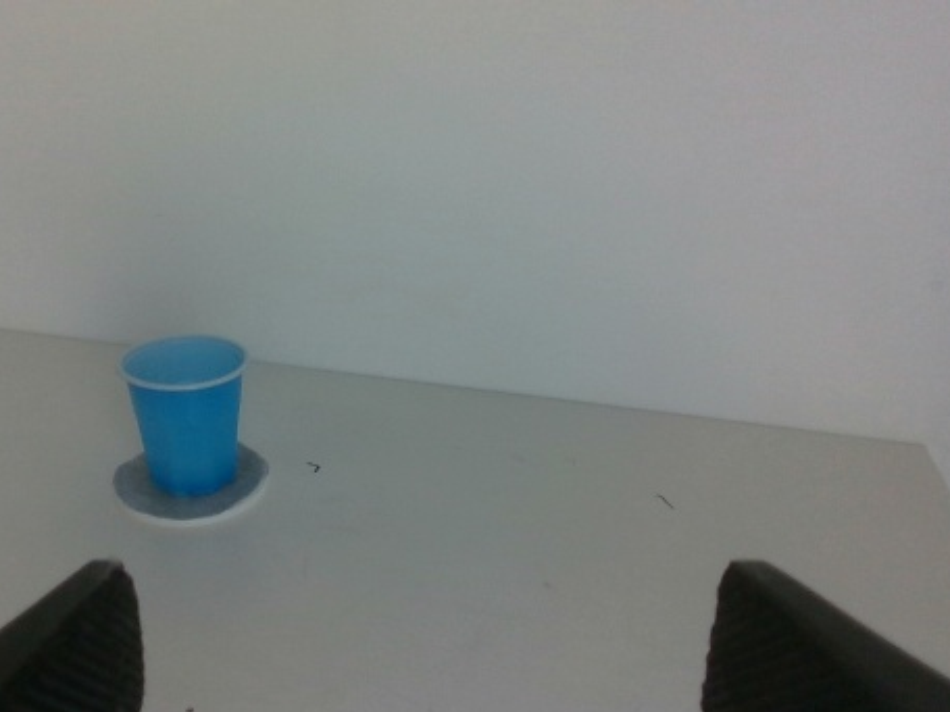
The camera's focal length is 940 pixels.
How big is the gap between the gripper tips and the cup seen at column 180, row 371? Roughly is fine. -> Approximately 45 cm.
